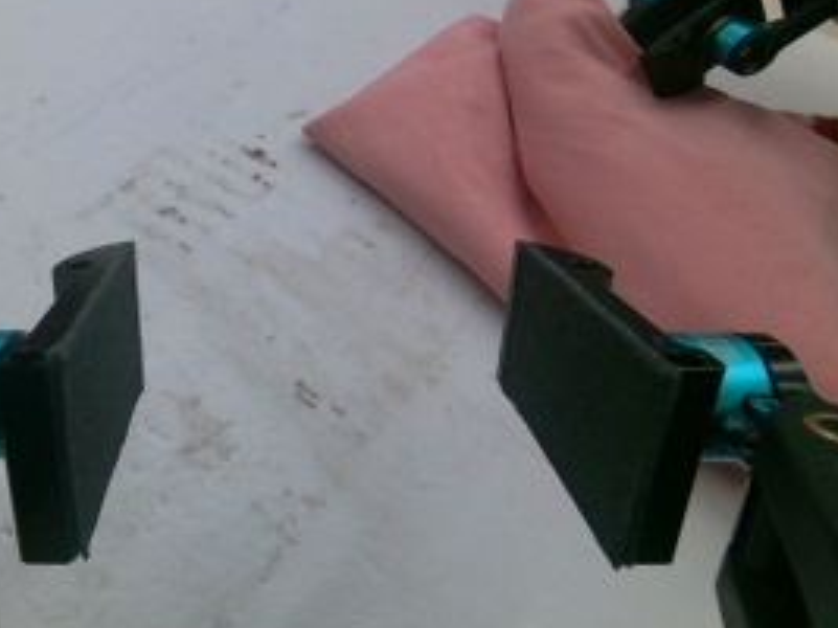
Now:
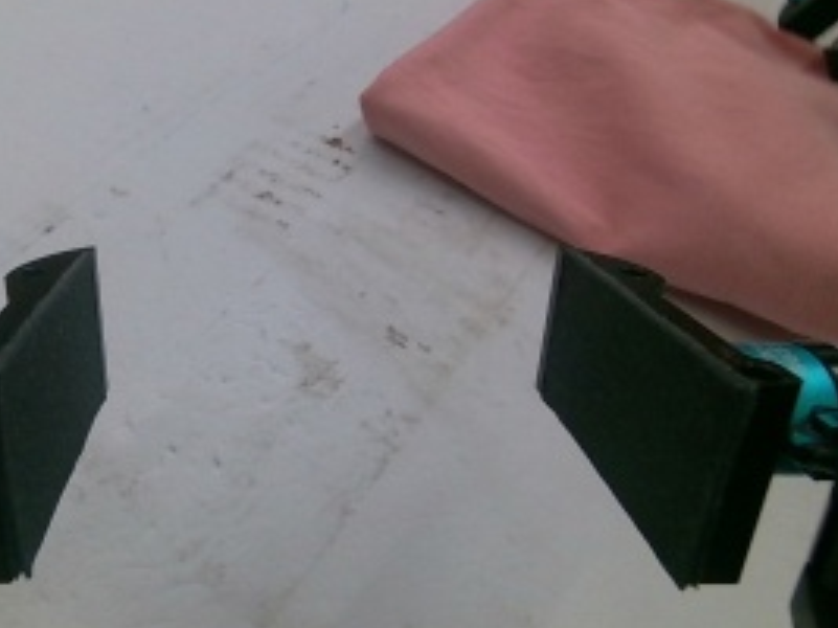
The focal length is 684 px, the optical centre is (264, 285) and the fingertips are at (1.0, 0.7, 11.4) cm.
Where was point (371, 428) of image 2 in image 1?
[264, 512]
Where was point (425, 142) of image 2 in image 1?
[380, 165]
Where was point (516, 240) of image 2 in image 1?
[454, 283]
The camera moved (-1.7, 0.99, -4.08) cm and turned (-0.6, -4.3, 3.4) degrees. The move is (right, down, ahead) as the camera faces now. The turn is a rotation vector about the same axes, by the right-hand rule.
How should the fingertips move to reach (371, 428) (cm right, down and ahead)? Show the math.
In image 1: (264, 512)
Lens distortion: small
Without the rotation = (264, 512) rotated by (0.6, 4.3, -3.4) degrees = (329, 503)
Parallax in y = 503 - 428 = 75 px
Pixels from centre = 503 - 285 = 218 px
Depth = (focal length * move down - pixels from centre * move ahead) / parallax = (684 * 0.99 - 218 * (-4.08)) / 75 = (677.16 - (-889.44)) / 75 = 1566.6 / 75 = 20.9 cm
Right of the camera = (x - centre x) * depth / focal length = (371 - 264) * 20.9 / 684 = 3.3 cm
Down from the camera = (y - centre y) * depth / focal length = (428 - 285) * 20.9 / 684 = 4.4 cm
From the fingertips = (right, down, depth) - fingertips = (3.3, 4.4, 20.9) - (1.0, 0.7, 11.4) = (2.3, 3.7, 9.5) cm
Between the fingers? no
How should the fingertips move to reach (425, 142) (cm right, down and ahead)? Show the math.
In image 1: (380, 165)
Lens distortion: small
Without the rotation = (380, 165) rotated by (0.6, 4.3, -3.4) degrees = (426, 147)
Parallax in y = 147 - 142 = 5 px, too small to triangulate
Depth by eye: about 27.4 cm
Right of the camera = (x - centre x) * depth / focal length = (425 - 264) * 27.4 / 684 = 6.4 cm
Down from the camera = (y - centre y) * depth / focal length = (142 - 285) * 27.4 / 684 = -5.7 cm
From the fingertips = (right, down, depth) - fingertips = (6.4, -5.7, 27.4) - (1.0, 0.7, 11.4) = (5.4, -6.4, 16.0) cm
Between the fingers? no
